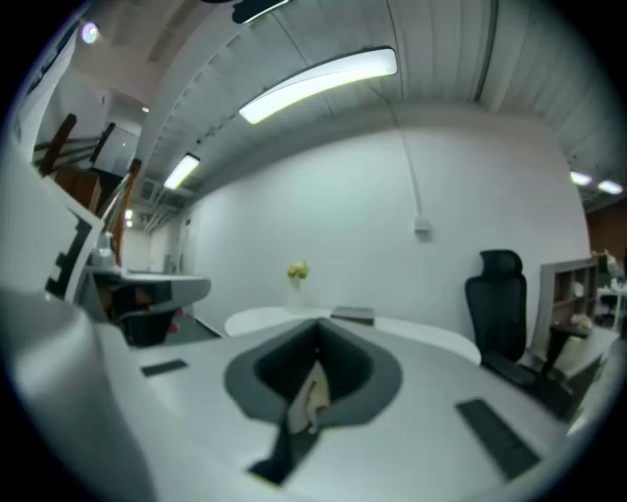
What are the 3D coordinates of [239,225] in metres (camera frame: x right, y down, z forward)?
(-0.926, -0.262, 1.692)

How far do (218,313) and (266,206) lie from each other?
1.60 meters

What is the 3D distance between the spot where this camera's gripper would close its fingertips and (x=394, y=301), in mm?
935

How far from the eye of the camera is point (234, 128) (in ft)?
4.68

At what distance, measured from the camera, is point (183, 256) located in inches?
108.90

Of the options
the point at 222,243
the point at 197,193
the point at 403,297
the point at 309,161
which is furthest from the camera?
the point at 197,193

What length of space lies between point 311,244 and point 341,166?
70.5cm

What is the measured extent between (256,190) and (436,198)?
175.5 cm

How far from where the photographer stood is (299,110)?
124.4 cm

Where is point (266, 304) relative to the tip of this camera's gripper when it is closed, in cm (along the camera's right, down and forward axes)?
(-45.0, 49.3, 121.7)

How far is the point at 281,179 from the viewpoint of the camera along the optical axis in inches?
56.95

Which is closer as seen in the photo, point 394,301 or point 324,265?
point 394,301

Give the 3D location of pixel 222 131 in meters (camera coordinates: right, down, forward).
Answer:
(-1.193, -1.499, 1.440)

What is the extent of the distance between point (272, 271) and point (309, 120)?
1.70 meters

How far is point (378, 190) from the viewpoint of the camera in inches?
38.17

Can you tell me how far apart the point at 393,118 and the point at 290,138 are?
1.12m

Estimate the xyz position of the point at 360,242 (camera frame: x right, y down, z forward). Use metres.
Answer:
(0.312, -0.032, 0.993)

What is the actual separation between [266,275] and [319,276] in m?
0.56

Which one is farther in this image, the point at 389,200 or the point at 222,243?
the point at 222,243

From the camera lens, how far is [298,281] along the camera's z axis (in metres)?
0.93

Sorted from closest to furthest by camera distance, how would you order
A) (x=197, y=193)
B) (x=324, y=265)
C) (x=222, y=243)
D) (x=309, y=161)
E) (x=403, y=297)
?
(x=403, y=297) → (x=324, y=265) → (x=309, y=161) → (x=222, y=243) → (x=197, y=193)

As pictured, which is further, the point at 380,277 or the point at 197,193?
the point at 197,193

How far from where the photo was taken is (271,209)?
4.756 ft

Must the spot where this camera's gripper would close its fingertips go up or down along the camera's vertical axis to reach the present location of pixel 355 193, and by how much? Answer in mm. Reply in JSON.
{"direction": "up", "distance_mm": 456}

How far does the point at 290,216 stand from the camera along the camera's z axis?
1.32 meters

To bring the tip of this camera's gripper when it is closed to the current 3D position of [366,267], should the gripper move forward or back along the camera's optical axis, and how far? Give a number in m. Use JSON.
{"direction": "forward", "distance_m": 0.844}

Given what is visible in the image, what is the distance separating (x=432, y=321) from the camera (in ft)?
2.31
